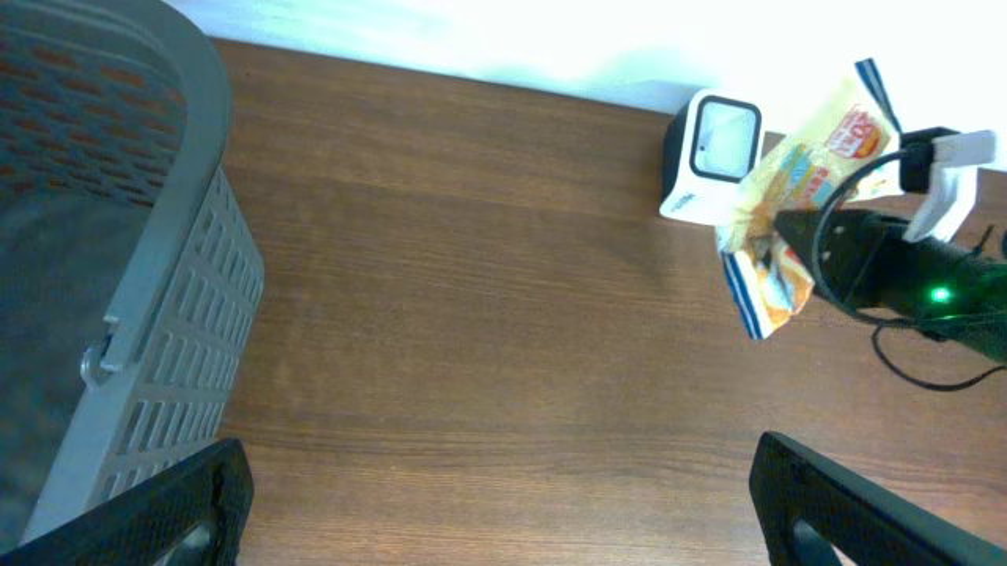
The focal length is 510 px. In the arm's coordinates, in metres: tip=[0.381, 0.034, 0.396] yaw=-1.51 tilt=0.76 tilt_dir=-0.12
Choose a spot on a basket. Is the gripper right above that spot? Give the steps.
Basket: pixel (137, 85)
Spot straight below the gripper: (430, 441)
Gap right in the image ~ -0.192 m
Gap up in the image ~ 0.203 m
Image right, in the arm's axes = (cos(yaw), sin(yaw)) = (cos(-1.51), sin(-1.51)) = (0.061, -0.998)
Image up, in the arm's axes = (-sin(yaw), cos(yaw)) = (0.998, 0.061)
Move = gap right * image right + gap up * image up = -0.192 * (0.061, -0.998) + 0.203 * (0.998, 0.061) = (0.191, 0.204) m
Goal = tip + move = (0.381, 0.034) + (0.191, 0.204) = (0.572, 0.238) m
Distance to move = sqrt(0.191**2 + 0.204**2) = 0.279 m
Lined up (within 0.02 m)? 0.279 >= 0.02, so no
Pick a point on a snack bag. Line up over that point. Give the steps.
Snack bag: pixel (847, 134)
Spot straight below the gripper: (430, 441)
Gap right in the image ~ 0.299 m
Gap up in the image ~ 0.231 m
Image right, in the arm's axes = (cos(yaw), sin(yaw)) = (cos(-1.51), sin(-1.51)) = (0.061, -0.998)
Image up, in the arm's axes = (-sin(yaw), cos(yaw)) = (0.998, 0.061)
Move = gap right * image right + gap up * image up = 0.299 * (0.061, -0.998) + 0.231 * (0.998, 0.061) = (0.249, -0.284) m
Goal = tip + move = (0.381, 0.034) + (0.249, -0.284) = (0.630, -0.250) m
Distance to move = sqrt(0.249**2 + (-0.284)**2) = 0.378 m
Lined up already (within 0.02 m)? 0.378 >= 0.02, so no
